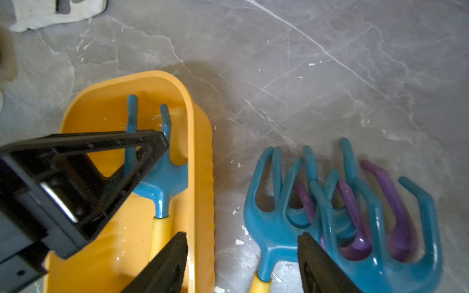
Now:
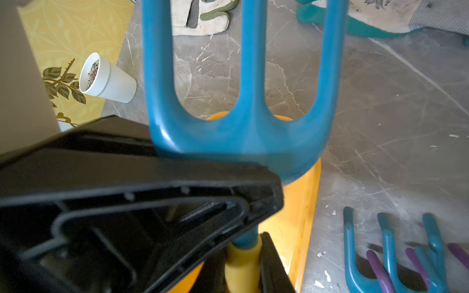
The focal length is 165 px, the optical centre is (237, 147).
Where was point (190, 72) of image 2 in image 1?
[72, 64]
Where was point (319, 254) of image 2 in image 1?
[234, 211]
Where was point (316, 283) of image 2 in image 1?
[236, 242]
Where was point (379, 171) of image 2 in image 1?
[267, 112]
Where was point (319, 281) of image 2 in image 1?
[238, 239]
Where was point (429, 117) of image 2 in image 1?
[293, 53]
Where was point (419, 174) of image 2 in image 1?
[295, 104]
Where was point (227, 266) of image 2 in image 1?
moved
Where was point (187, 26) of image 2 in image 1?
[57, 12]
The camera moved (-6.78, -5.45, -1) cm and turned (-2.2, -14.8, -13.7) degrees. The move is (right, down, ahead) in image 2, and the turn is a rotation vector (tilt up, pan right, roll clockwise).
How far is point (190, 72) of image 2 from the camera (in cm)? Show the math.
Same point in image 1: (72, 64)
Lens distortion: small, but non-square pixels can throw off triangulation
Depth ≈ 35.4 cm
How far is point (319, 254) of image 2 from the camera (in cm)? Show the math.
Same point in image 1: (234, 211)
Lens distortion: small, but non-square pixels can throw off triangulation
Depth ≈ 19.5 cm
